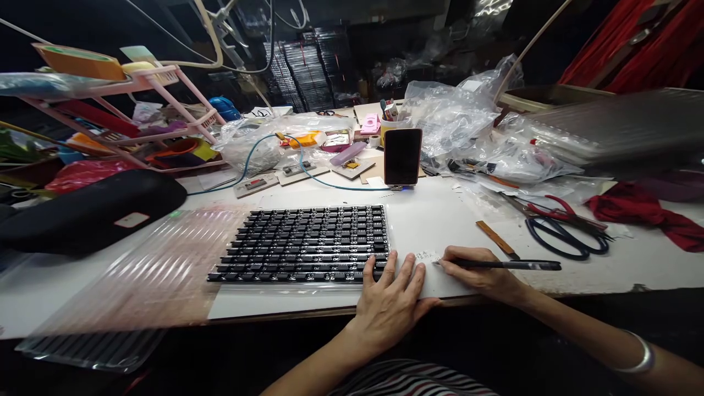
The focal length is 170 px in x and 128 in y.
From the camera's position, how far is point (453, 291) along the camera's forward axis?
10.13 inches

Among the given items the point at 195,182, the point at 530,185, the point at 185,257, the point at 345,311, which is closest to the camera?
the point at 345,311

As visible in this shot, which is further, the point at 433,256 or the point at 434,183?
the point at 434,183

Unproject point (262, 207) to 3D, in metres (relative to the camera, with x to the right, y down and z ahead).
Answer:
(-0.256, 0.036, 0.454)

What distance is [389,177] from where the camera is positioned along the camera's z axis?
0.422m

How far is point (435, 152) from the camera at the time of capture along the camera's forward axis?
448 mm

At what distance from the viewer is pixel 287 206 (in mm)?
438

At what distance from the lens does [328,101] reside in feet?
7.653

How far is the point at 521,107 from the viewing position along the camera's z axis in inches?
20.10

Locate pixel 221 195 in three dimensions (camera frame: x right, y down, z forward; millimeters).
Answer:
(-418, -7, 522)

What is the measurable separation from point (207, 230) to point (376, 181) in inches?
17.42

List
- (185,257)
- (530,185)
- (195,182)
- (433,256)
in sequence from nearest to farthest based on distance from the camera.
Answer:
(433,256)
(185,257)
(530,185)
(195,182)

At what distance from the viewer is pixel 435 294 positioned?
0.844 ft

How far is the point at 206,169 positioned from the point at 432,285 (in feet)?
2.777

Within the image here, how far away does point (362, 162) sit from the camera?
53.9 centimetres

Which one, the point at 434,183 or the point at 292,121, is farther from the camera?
the point at 292,121

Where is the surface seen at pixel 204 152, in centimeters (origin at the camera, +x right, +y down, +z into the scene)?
(-51.1, -19.7, 56.7)

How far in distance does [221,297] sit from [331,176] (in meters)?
0.413

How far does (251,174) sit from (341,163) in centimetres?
30.7

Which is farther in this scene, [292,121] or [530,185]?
[292,121]

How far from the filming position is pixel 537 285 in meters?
0.261

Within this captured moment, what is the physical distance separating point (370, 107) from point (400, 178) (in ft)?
2.732

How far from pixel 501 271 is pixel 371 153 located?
50.5 cm
